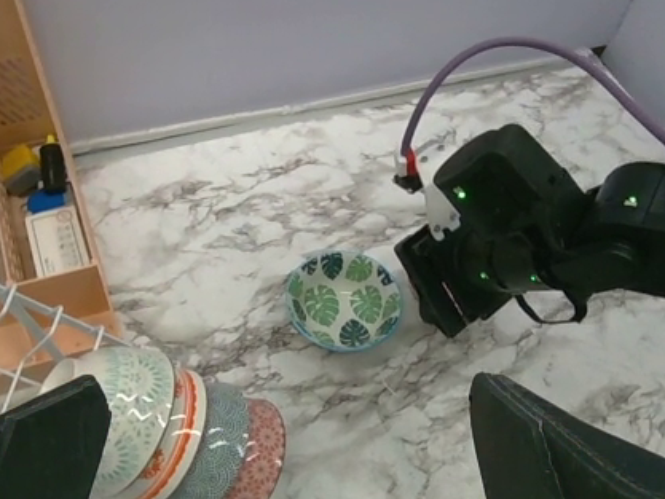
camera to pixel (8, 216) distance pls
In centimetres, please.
68.5 centimetres
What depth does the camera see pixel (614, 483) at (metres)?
0.079 metres
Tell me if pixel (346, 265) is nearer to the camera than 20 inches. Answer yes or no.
No
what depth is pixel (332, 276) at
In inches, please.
27.5 inches
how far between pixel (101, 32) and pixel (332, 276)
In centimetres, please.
37.2 centimetres
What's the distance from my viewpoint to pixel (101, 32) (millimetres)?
707 millimetres
